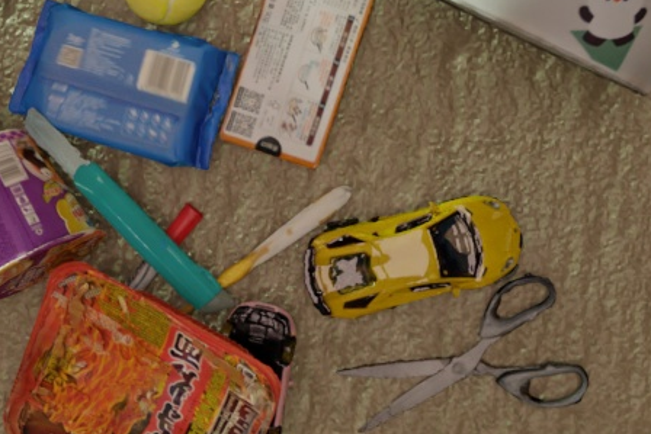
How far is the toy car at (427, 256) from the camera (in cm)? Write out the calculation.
Opposite edges: (304, 281), (521, 230)
Physical size ≈ 15.8 cm
Apparent size = √((521 − 304)² + (281 − 230)²) = 223 px
Focal length ≈ 1330 px
Depth = focal length × physical size ÷ apparent size = 1330 × 15.8 ÷ 223 = 94.2 cm
